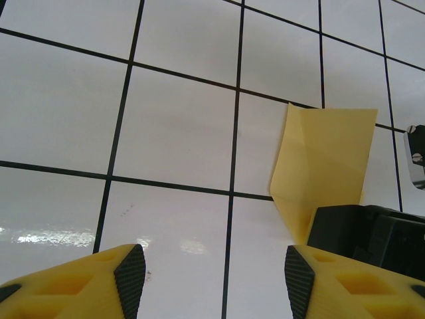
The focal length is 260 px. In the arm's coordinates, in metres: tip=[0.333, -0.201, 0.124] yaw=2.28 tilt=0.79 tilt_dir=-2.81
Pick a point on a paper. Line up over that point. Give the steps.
Paper: at (325, 153)
Going straight down, the gripper lands at: (161, 242)
Offset right in the image ≈ 0.162 m
Offset up in the image ≈ 0.085 m
Image right, in the arm's axes = (cos(yaw), sin(yaw)) = (cos(2.28), sin(2.28)) = (-0.651, 0.759)
Image up, in the arm's axes = (-sin(yaw), cos(yaw)) = (-0.759, -0.651)
Move = offset right · image right + offset up · image up = 0.162 · (-0.651, 0.759) + 0.085 · (-0.759, -0.651) = (-0.170, 0.068) m
Target = tip + move = (0.333, -0.201) + (-0.170, 0.068) = (0.163, -0.133) m
Distance to move = √((-0.170)² + 0.068²) = 0.183 m
Lined up before the move (within 0.02 m)? 0.183 ≥ 0.02, so no
